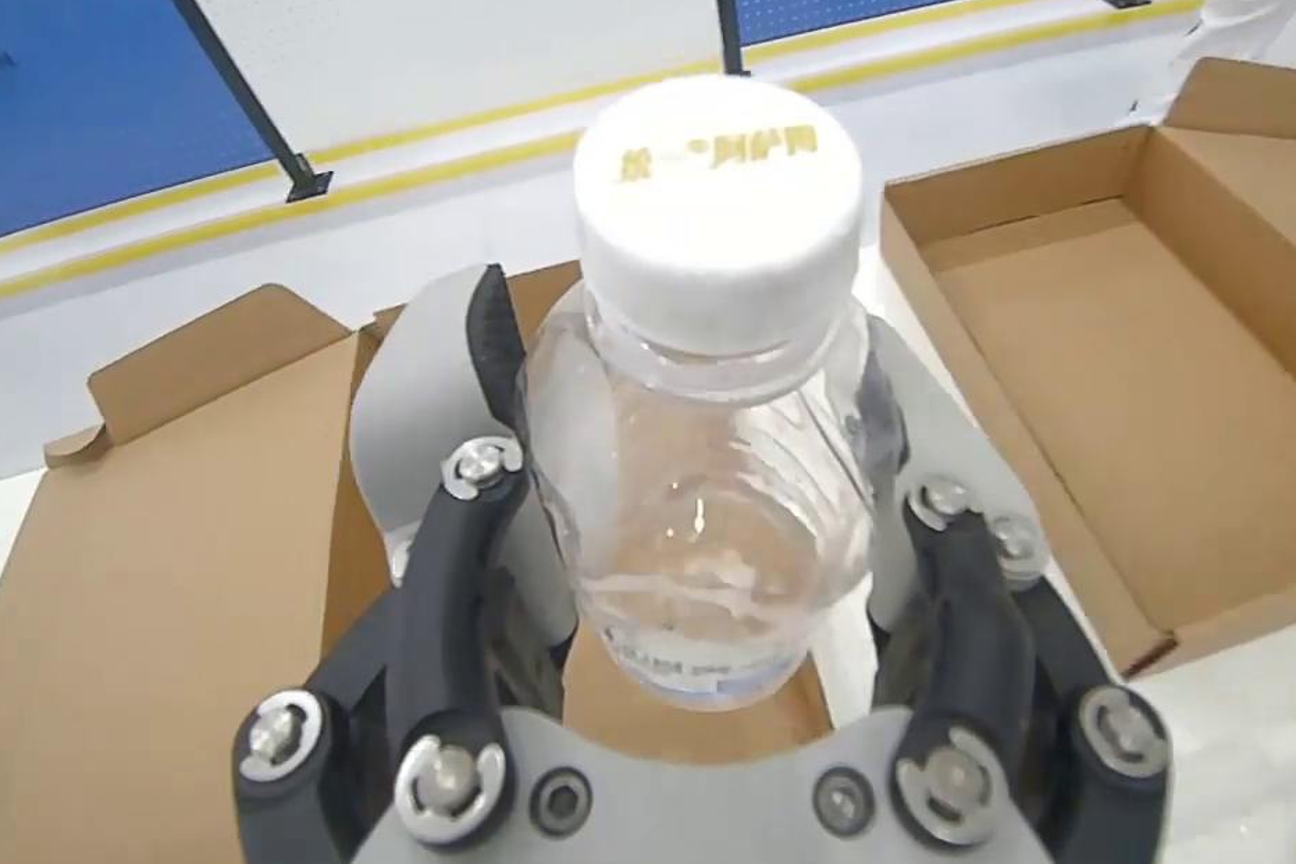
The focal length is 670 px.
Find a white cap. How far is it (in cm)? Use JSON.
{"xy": [714, 191], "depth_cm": 8.2}
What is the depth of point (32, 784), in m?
0.303
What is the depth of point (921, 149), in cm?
201.6
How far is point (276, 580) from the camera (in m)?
0.335
